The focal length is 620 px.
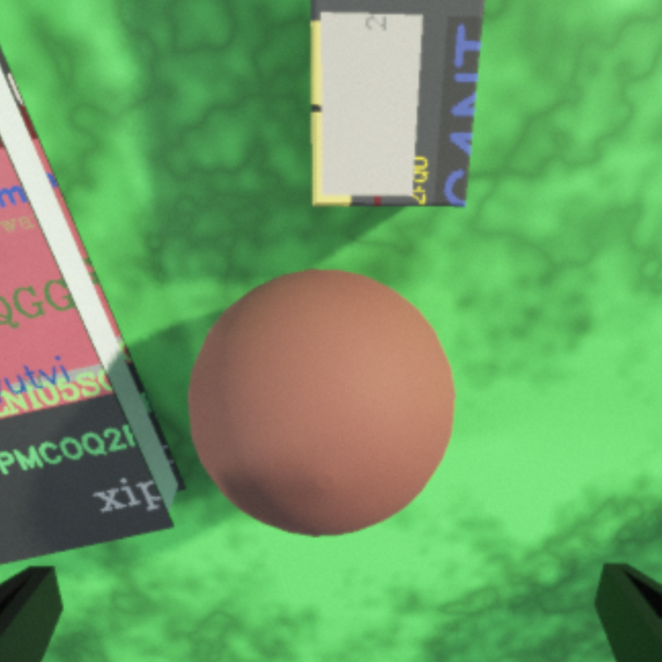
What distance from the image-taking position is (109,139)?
14.0cm

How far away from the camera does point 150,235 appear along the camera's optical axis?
148mm

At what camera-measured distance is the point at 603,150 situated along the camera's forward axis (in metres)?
0.142

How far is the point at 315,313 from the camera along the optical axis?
0.370 feet

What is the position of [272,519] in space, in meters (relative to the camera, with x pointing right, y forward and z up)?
(-0.011, 0.118, -0.036)

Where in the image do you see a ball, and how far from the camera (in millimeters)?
(321, 403), 106 millimeters

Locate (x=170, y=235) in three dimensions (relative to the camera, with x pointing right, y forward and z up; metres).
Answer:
(-0.038, 0.148, 0.022)

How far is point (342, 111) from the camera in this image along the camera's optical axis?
0.373ft

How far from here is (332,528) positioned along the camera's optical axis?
0.383 ft

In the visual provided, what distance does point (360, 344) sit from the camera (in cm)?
11.0

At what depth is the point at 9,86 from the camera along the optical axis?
13.4 cm
